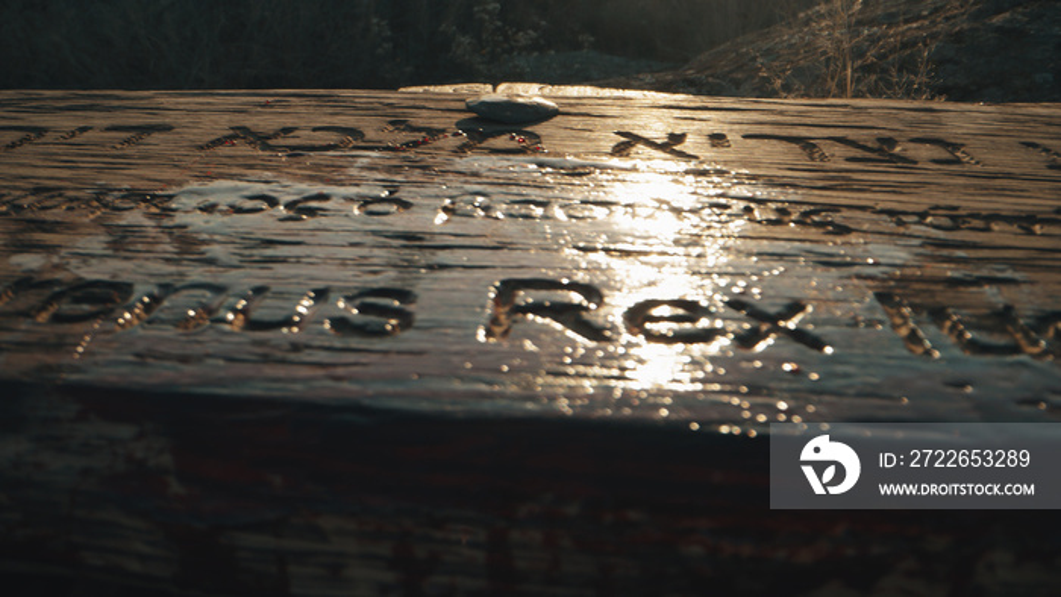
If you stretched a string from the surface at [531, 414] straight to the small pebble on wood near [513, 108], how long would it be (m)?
I'd say 0.218 meters.
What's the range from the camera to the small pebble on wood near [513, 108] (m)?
0.425 meters or so.
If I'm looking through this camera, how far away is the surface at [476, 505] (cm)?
Estimated at 22.5 centimeters.
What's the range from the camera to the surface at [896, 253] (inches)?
It's roughly 11.6 inches from the lens.
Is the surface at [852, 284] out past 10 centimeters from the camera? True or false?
True
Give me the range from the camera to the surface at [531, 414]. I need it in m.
About 0.228 meters.
